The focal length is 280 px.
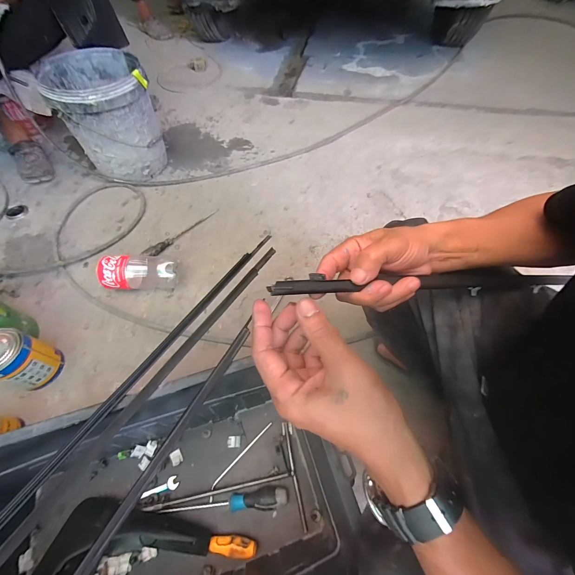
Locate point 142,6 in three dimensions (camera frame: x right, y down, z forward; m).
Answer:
(-0.847, -1.643, 1.617)

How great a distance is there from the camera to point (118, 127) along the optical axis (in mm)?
858

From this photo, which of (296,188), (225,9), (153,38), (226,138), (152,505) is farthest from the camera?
(153,38)

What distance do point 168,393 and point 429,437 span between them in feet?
1.714

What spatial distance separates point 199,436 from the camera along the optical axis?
1.908 feet

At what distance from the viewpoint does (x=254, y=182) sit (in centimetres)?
106.3

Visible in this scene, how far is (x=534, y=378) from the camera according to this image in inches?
13.46

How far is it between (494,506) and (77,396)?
0.800 m

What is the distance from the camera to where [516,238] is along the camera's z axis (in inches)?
11.97

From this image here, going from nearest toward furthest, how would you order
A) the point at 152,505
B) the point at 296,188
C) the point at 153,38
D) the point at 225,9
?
the point at 152,505 → the point at 296,188 → the point at 225,9 → the point at 153,38

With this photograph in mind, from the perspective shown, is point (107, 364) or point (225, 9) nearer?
point (107, 364)

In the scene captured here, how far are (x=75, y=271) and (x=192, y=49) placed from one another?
5.122 ft

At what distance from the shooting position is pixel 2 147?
109.9 cm

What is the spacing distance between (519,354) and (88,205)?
1.238 metres

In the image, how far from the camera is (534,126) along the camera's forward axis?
1.187m

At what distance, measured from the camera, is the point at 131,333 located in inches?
28.65

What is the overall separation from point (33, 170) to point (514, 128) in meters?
1.923

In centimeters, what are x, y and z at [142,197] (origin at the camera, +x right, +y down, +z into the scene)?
(-52.7, -32.8, 100.4)

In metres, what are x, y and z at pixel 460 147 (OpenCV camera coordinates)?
(0.730, -0.592, 1.169)

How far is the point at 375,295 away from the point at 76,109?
3.255 ft

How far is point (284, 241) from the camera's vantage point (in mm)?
910

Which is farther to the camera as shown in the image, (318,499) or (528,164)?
(528,164)

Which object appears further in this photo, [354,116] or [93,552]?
[354,116]
